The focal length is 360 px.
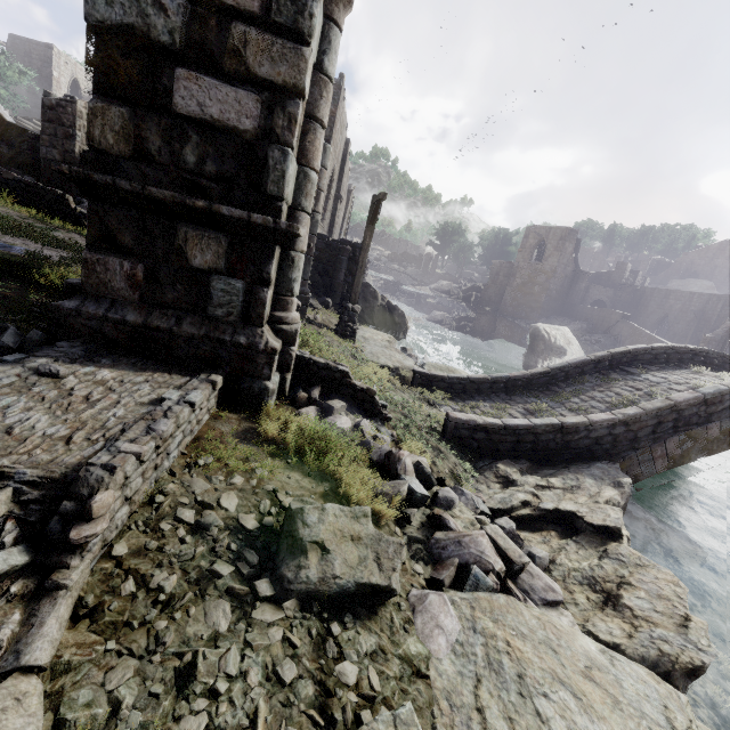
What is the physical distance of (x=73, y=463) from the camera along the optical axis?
2.90 metres

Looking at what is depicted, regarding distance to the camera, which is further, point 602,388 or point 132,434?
point 602,388

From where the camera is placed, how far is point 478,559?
445 centimetres

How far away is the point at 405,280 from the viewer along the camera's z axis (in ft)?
240

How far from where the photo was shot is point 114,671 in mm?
2195

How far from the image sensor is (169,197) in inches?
187

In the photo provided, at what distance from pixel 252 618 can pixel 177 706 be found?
68cm

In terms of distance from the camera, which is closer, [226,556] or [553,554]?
[226,556]

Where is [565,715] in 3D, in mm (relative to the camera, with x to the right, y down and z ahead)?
(1627, 2851, 2967)

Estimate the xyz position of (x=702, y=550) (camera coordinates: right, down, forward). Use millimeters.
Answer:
(7994, 4396, 8656)

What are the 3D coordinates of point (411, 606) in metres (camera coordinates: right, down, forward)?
(0.46, 2.39, 3.62)

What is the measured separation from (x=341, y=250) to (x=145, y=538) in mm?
14139

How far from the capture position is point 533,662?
3365mm

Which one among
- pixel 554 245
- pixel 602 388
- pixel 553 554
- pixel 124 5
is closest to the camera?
pixel 124 5

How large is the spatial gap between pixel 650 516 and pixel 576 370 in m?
5.14

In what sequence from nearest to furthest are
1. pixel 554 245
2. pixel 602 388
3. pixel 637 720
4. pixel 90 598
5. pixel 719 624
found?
pixel 90 598, pixel 637 720, pixel 719 624, pixel 602 388, pixel 554 245

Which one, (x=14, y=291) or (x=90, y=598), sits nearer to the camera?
(x=90, y=598)

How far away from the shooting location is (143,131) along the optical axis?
4.71m

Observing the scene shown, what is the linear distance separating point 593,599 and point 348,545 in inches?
159

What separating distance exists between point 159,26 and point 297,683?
6.79m

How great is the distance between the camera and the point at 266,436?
196 inches

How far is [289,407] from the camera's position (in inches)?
246

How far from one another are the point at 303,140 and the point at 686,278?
275 ft
